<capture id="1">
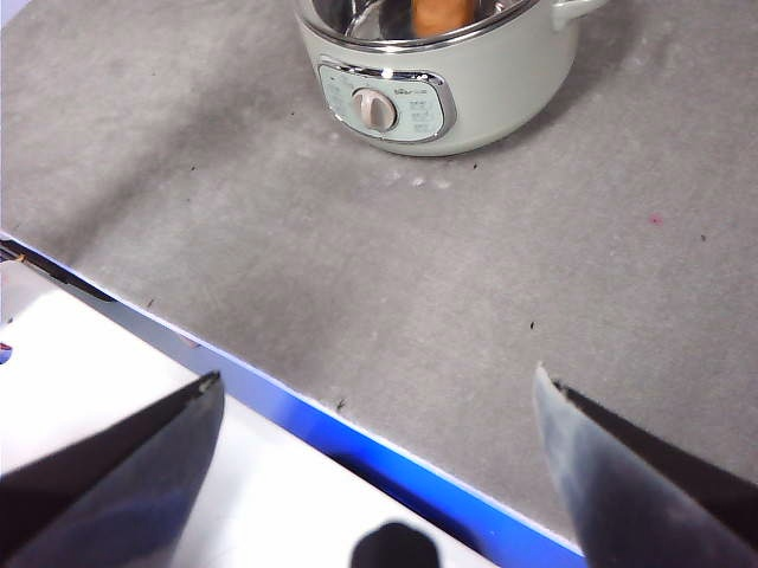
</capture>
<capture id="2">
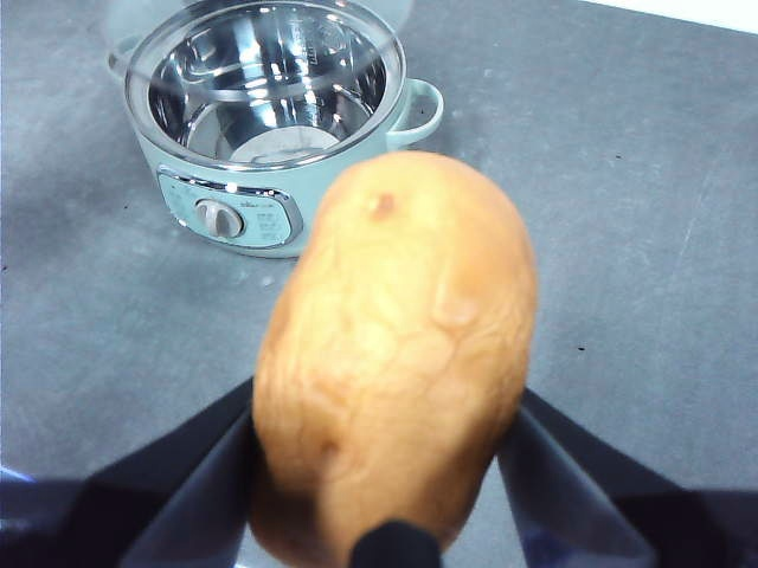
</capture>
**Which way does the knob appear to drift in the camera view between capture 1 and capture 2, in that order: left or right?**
Left.

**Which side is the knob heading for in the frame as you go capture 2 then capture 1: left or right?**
Right.

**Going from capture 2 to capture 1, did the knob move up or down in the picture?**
Up.

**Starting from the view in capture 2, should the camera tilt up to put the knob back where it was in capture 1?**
No.

